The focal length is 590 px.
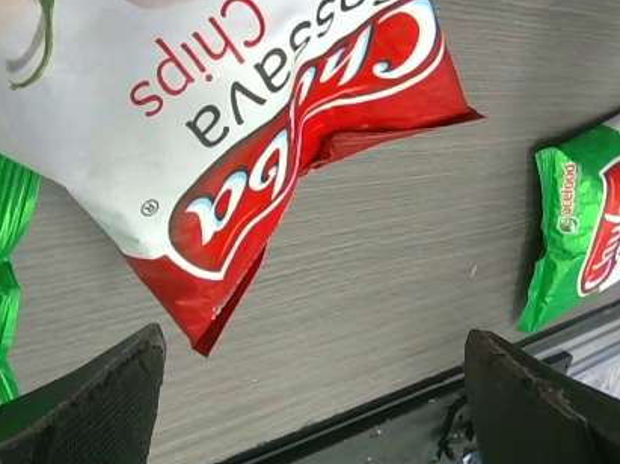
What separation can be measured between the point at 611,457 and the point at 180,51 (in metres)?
0.130

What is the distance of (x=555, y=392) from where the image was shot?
0.315ft

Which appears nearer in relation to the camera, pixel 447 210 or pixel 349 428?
pixel 447 210

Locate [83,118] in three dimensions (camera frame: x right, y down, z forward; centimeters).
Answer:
(-5.4, -2.7, 14.6)

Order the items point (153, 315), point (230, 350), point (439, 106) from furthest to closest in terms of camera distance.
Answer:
point (230, 350) → point (153, 315) → point (439, 106)

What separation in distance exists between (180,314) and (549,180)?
0.308 metres

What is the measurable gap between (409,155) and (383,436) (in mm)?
244

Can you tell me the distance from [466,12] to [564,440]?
0.945 feet

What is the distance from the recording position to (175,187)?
0.567 feet

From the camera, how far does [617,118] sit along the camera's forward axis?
1.514ft

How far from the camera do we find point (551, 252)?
462 mm

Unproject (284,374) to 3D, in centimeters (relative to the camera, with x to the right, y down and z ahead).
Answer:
(-1.6, 8.8, 36.4)

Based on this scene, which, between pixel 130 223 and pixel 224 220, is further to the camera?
pixel 224 220

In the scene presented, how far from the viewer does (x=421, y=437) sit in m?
0.509

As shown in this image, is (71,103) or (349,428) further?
(349,428)

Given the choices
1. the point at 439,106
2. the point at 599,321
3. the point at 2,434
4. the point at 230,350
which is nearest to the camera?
the point at 2,434

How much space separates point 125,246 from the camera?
7.27 inches

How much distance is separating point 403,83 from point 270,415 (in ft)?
0.764

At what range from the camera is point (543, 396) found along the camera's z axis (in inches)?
3.71

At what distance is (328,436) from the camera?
42.4 cm

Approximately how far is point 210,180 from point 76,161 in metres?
0.040

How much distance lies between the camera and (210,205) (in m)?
0.185

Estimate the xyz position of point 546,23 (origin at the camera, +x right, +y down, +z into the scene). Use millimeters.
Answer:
(148, -131, 370)
